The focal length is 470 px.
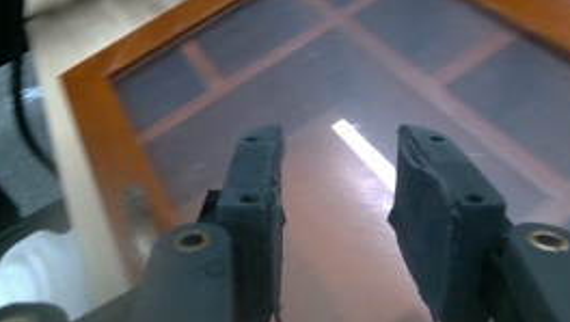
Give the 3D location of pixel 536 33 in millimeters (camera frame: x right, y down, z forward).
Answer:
(128, -65, 230)

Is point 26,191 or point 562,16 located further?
point 26,191

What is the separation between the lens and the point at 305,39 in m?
0.275

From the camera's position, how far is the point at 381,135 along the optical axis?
0.226m

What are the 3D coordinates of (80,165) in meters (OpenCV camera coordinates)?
(-0.128, 0.002, 0.298)

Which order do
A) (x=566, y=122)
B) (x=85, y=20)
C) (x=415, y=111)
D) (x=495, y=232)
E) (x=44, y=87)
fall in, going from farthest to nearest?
(x=85, y=20)
(x=44, y=87)
(x=415, y=111)
(x=566, y=122)
(x=495, y=232)

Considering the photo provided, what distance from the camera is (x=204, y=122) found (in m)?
0.259

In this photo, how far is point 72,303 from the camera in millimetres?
308

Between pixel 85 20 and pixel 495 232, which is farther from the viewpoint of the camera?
pixel 85 20

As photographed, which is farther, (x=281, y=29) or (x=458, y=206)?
(x=281, y=29)

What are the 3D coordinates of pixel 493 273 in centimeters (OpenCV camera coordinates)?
(3.3, 1.8, 7.4)

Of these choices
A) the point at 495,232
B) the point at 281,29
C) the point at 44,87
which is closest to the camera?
the point at 495,232

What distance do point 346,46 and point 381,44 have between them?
0.020 meters

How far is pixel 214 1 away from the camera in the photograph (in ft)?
1.035

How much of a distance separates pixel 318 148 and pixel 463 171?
0.494 ft

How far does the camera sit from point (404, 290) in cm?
18.1

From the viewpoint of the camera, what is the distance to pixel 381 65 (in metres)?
0.250

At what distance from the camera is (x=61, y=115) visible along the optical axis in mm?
334

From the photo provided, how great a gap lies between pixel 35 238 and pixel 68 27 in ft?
0.586

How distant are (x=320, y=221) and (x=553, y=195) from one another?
9.6 centimetres

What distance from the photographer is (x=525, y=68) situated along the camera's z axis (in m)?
0.222

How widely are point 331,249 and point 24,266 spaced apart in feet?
0.823

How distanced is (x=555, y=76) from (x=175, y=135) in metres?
0.193
